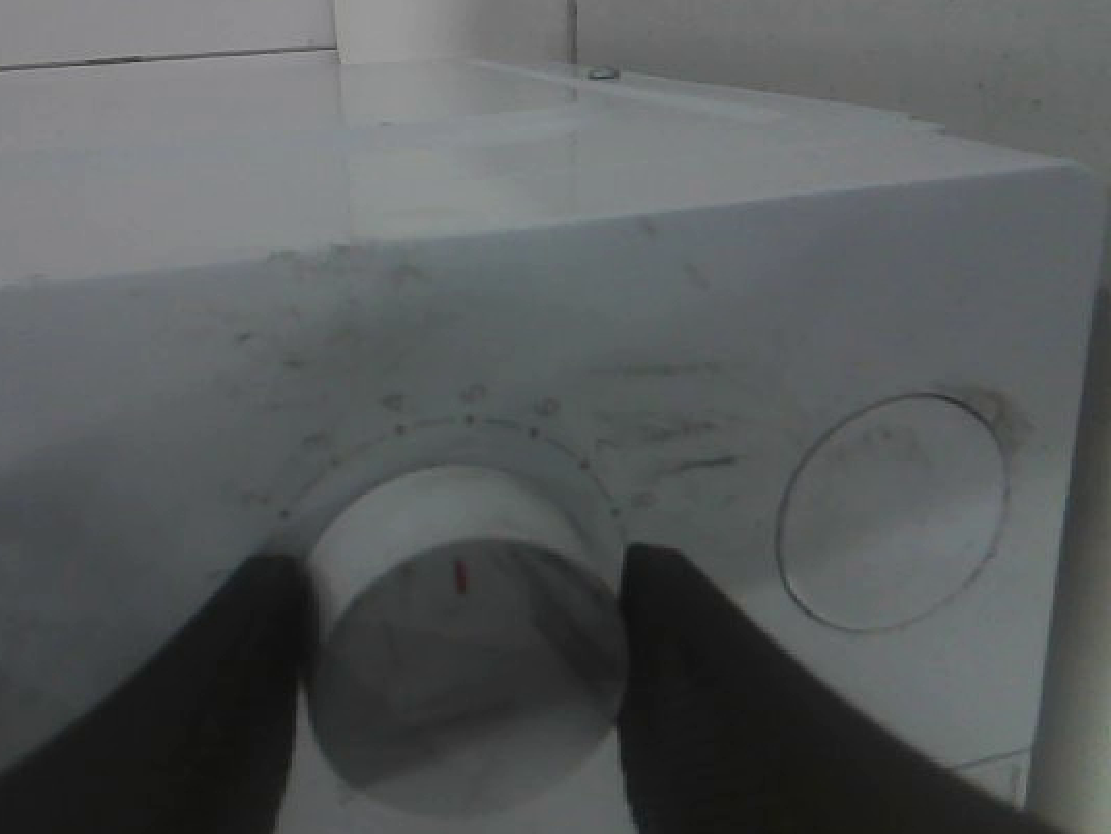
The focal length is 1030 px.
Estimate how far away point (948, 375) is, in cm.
13.8
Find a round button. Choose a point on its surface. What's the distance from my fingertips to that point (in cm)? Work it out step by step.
Where the fingertips would meet: at (449, 622), depth ≈ 12.0 cm
Round button: at (890, 512), depth ≈ 14.1 cm
Ahead = object depth - fingertip depth = 14.1 - 12.0 = 2.1 cm
Right of the fingertips ≈ 6.0 cm
Down from the fingertips ≈ -1.0 cm
Distance = √(ahead² + right² + down²) = √(2.1² + 6.0² + (-1.0)²) = 6.4 cm
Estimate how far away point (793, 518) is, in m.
0.138
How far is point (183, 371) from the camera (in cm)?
11.6
